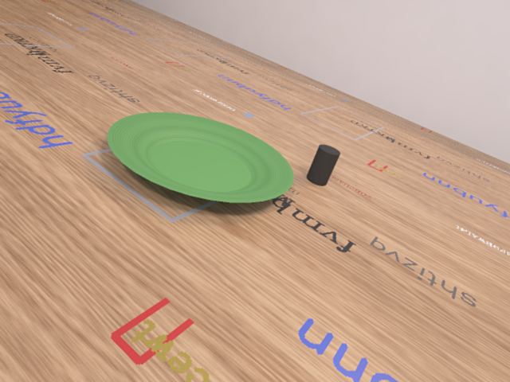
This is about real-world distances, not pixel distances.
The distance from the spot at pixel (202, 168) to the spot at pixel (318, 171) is 10.2 centimeters.
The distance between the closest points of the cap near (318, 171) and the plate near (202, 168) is 2.7 centimeters.
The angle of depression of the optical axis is 28°.
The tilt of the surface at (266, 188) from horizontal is 20°.
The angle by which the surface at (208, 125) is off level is 20°.
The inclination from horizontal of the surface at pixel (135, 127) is 20°.
